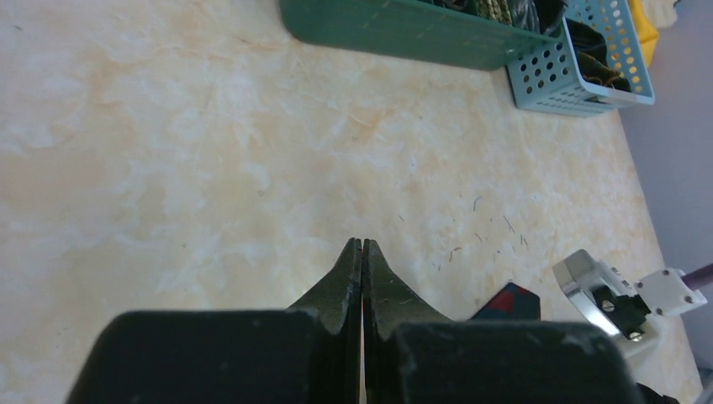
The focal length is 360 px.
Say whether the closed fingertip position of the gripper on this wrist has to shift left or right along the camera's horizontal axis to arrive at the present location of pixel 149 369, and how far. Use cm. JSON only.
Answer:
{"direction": "left", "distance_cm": 1.8}

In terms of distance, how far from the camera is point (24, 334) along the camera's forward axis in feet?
0.621

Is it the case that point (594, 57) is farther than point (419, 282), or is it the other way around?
point (594, 57)

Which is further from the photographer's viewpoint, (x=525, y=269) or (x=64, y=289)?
(x=525, y=269)

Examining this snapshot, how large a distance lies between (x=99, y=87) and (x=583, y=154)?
1.906 feet

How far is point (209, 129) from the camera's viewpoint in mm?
260

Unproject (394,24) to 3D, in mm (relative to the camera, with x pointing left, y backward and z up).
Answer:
(-27, -302, 148)

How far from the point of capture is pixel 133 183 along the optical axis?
9.01 inches

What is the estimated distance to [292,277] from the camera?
0.270 metres

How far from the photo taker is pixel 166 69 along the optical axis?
253mm

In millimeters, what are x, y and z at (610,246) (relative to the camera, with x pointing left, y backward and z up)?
(-359, -519, -64)

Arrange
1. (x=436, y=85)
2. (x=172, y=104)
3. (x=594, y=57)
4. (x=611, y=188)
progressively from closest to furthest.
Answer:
(x=172, y=104) → (x=436, y=85) → (x=594, y=57) → (x=611, y=188)

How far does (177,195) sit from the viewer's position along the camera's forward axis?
0.789ft

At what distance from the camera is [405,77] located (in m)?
0.374

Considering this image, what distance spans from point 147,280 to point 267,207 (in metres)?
0.090

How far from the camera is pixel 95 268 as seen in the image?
0.689ft

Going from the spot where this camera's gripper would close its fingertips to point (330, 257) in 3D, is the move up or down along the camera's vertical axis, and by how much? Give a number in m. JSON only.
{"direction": "down", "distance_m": 0.025}

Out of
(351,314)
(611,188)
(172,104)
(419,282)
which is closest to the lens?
(351,314)

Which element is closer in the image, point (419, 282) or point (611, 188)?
point (419, 282)

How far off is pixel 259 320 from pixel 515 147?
46.6 centimetres

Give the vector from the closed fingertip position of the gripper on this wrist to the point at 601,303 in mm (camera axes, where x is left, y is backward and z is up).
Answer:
(-129, -45, -35)

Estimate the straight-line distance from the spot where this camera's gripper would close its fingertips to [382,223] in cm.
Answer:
17.3

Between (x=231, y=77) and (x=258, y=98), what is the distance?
0.081ft

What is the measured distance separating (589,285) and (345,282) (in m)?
0.164

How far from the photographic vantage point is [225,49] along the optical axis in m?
0.279

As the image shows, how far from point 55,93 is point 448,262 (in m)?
0.326

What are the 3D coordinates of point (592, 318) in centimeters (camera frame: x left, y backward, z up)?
(-12.7, -19.8, -6.4)
